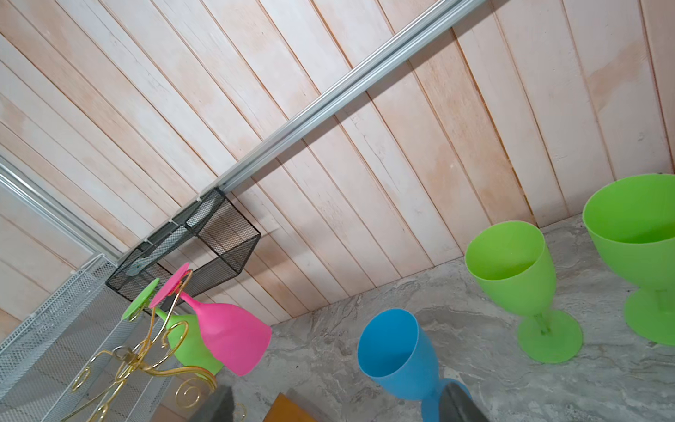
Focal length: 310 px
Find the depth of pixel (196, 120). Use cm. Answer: Close to 59.5 cm.
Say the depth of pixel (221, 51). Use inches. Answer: Its depth is about 20.4 in.
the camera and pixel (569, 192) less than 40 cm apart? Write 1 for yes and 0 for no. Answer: 0
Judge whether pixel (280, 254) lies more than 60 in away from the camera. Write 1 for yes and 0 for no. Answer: 0
